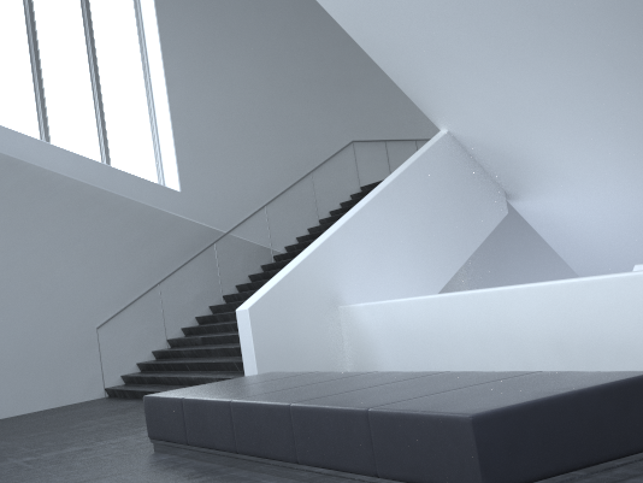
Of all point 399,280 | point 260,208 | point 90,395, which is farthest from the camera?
point 260,208

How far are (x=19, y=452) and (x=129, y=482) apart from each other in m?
4.07

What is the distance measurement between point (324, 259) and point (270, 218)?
806 cm

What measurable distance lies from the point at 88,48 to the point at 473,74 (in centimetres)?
902

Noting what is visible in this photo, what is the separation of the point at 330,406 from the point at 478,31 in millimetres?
7890

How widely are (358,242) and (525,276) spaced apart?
10.4 meters

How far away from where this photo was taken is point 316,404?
7.71 m

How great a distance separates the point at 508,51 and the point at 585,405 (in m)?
8.50

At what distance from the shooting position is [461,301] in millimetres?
12462

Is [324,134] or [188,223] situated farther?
[324,134]

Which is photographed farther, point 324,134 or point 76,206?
point 324,134

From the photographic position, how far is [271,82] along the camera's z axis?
77.3 ft

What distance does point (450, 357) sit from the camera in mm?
12806

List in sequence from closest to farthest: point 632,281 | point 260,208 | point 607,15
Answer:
point 632,281
point 607,15
point 260,208

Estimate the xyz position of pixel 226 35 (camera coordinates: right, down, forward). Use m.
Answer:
(-2.05, -4.46, 22.85)

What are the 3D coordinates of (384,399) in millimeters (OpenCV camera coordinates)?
(428, 1068, 7364)

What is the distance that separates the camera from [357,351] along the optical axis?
14.8m

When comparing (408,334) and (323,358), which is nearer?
(408,334)

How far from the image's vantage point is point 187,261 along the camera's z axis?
21.3 meters

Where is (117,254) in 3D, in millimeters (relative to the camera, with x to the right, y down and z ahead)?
(-3876, 247, 20256)

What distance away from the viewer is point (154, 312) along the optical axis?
2066cm

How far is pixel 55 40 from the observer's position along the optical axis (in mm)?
20632

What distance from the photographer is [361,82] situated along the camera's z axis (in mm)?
25587
